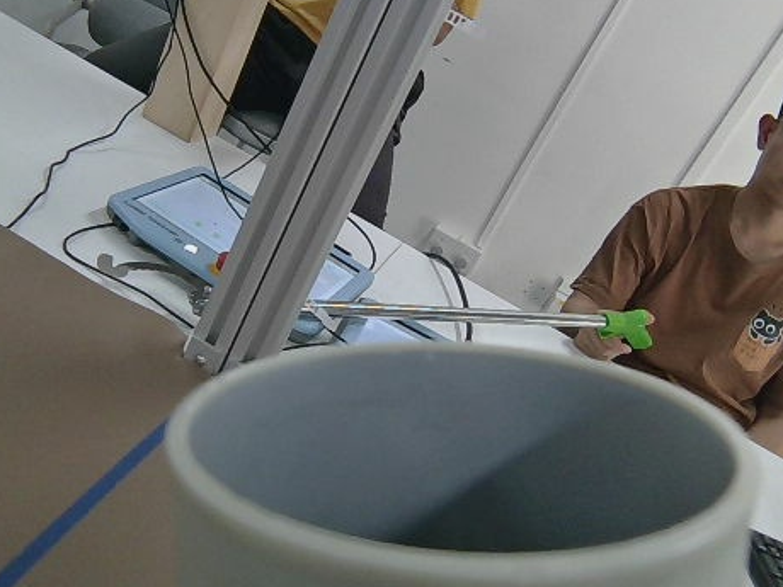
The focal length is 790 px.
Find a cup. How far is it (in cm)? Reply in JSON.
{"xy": [419, 506], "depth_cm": 15.5}
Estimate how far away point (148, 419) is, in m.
0.534
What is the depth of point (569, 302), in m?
1.520
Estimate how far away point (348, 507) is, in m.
0.151
